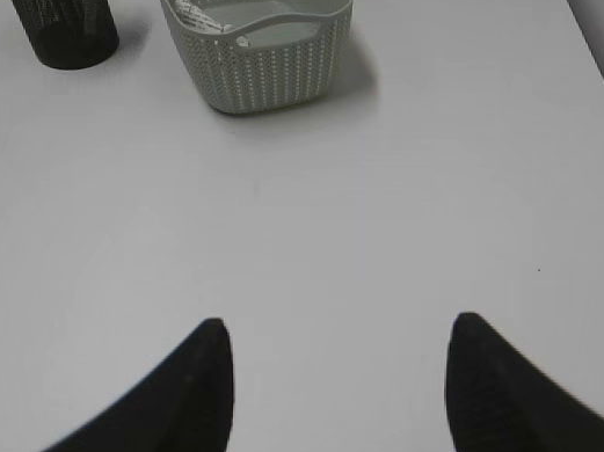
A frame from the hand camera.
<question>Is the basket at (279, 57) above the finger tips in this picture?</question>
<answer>Yes.</answer>
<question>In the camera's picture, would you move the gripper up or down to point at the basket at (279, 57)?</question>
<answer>The answer is up.</answer>
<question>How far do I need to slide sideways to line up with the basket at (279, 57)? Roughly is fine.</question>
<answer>Best guess: 43 millimeters to the left.</answer>
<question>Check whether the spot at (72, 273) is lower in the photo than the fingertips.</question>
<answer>No.</answer>
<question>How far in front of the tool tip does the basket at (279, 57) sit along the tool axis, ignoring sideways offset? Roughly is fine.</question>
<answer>367 millimeters more.</answer>
